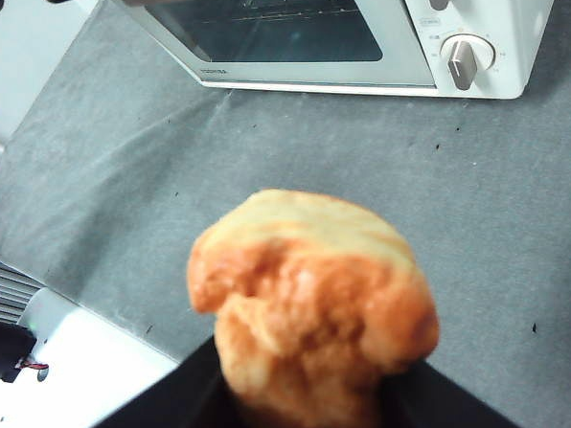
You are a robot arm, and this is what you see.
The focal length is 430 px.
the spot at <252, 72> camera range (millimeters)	465
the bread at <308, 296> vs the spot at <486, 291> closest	bread at <308, 296>
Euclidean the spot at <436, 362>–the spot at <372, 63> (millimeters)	242
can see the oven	Yes
